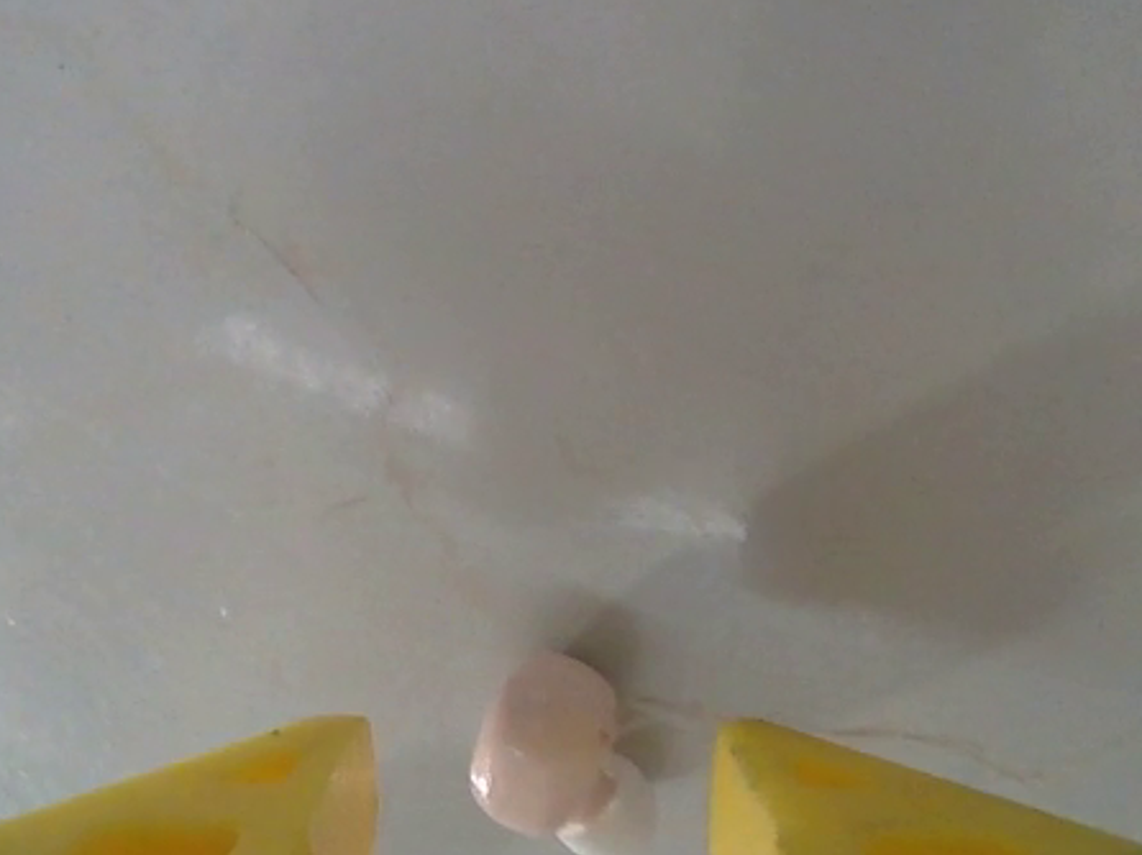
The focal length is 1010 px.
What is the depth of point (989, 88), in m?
0.079
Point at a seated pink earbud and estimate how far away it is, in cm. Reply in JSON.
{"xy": [546, 769], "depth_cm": 10.7}
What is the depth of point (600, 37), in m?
0.086
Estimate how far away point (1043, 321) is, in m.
0.086
